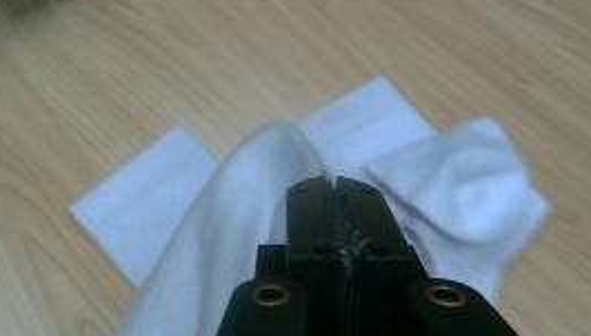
By what amount is the spot at (96, 139) deeper than the spot at (241, 330)? Use a full sentence.
Answer: The spot at (96, 139) sits deeper in the scene than the spot at (241, 330), by 192 mm.
What's the camera depth reading for the spot at (43, 139)? Use a full sentence.
Answer: The spot at (43, 139) has a depth from the camera of 252 mm.
how far past the spot at (347, 268) is the spot at (449, 103), depth-wise
Use a full sentence.
Answer: Subtracting the depth of the spot at (347, 268) from that of the spot at (449, 103) gives 215 mm.
